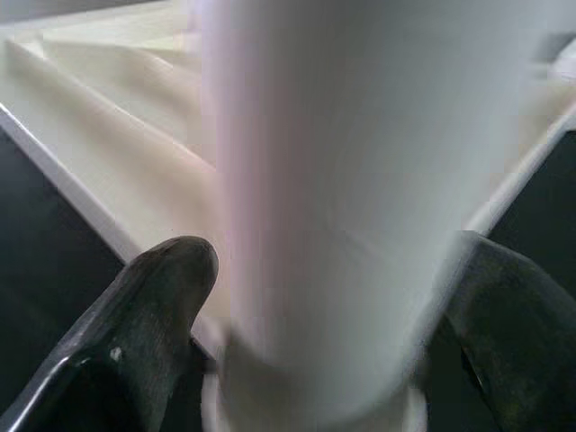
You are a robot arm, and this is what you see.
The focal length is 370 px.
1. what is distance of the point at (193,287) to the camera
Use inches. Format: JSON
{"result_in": 3.4}
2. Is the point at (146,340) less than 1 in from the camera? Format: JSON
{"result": false}
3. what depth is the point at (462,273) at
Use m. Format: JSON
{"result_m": 0.078}
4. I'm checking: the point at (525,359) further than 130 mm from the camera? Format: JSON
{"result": false}
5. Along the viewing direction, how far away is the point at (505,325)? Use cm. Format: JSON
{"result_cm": 6.8}
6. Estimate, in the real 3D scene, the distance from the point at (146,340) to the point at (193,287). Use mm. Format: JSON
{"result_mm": 23}
